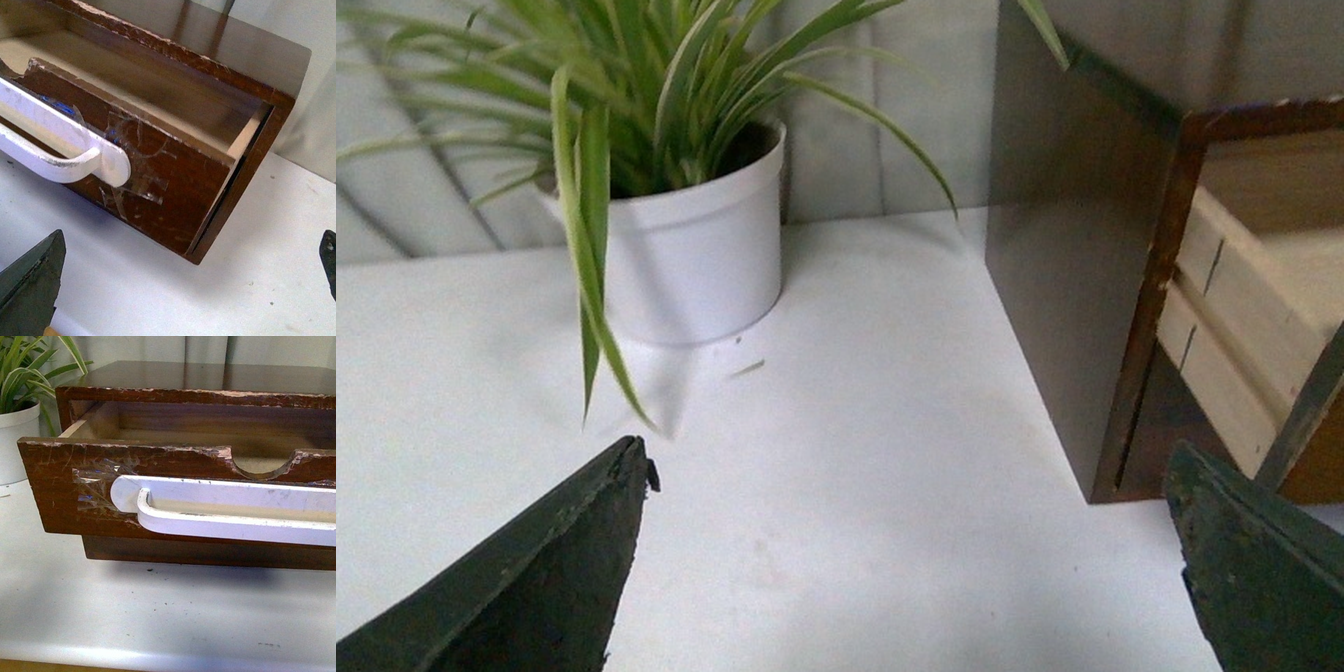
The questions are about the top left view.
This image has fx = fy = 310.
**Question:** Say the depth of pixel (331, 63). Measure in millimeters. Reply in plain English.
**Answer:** The range from the camera to pixel (331, 63) is 509 mm.

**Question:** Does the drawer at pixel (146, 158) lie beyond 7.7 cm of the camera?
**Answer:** Yes

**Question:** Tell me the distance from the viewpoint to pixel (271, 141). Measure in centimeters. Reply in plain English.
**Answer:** The distance from the camera to pixel (271, 141) is 24.7 cm.

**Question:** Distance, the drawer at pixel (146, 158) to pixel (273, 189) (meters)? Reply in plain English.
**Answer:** distance from the drawer at pixel (146, 158) to pixel (273, 189) is roughly 0.410 m

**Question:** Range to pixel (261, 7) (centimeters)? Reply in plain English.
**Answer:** The z-distance from the camera to pixel (261, 7) is 50.5 cm.

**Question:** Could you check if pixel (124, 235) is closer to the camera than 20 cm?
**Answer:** No

